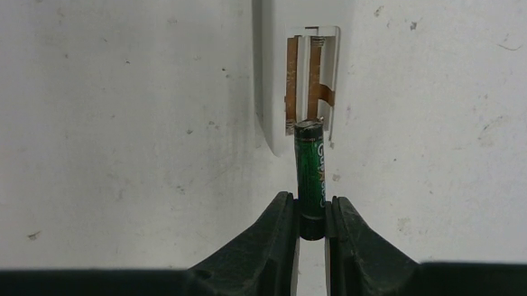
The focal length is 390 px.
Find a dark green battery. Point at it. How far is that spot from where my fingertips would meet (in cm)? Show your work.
Where the fingertips would meet: pixel (311, 200), depth: about 14.9 cm
Dark green battery: pixel (309, 138), depth: about 12.5 cm
Ahead = object depth - fingertip depth = 12.5 - 14.9 = -2.4 cm
Right of the fingertips: about 0.0 cm
Down from the fingertips: about -2.2 cm
Total distance = sqrt(ahead^2 + right^2 + down^2) = sqrt((-2.4)^2 + 0.0^2 + (-2.2)^2) = 3.3 cm
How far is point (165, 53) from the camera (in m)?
0.164
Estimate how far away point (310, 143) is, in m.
0.126
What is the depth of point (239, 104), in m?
0.187
